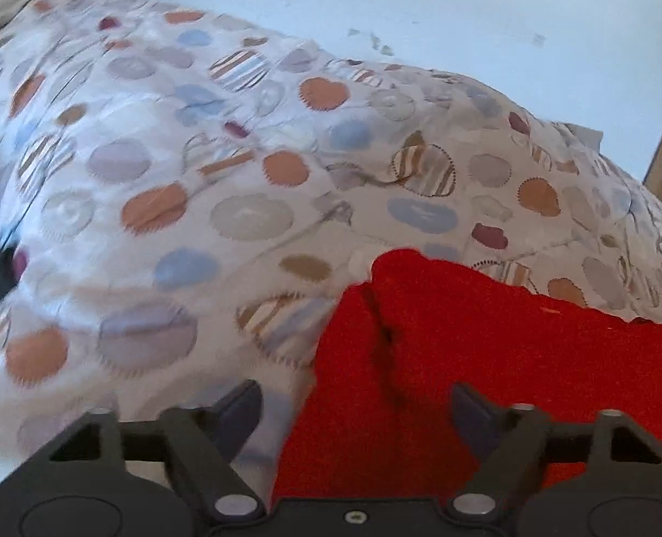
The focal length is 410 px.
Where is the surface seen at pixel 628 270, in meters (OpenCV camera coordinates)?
(0.355, -0.003, 0.392)

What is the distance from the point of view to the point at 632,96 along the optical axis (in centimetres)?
104.0

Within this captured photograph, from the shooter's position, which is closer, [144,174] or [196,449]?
[196,449]

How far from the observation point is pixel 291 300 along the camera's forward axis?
258mm

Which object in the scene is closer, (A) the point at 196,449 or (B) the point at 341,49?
(A) the point at 196,449

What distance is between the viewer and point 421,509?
0.056 meters

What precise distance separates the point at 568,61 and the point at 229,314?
4.519 ft

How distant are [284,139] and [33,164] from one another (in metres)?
0.269

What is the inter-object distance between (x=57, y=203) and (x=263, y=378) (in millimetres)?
237

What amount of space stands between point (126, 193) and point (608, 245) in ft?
1.739

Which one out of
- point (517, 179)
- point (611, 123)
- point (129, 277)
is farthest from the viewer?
point (611, 123)

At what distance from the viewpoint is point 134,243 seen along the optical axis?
277mm

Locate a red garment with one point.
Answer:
[542,378]

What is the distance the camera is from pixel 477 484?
0.205 ft

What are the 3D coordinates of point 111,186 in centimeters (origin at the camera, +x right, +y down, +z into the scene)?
(-18.5, -7.1, 30.2)

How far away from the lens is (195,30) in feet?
1.643

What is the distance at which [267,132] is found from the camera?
0.434m

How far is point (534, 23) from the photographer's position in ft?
3.333
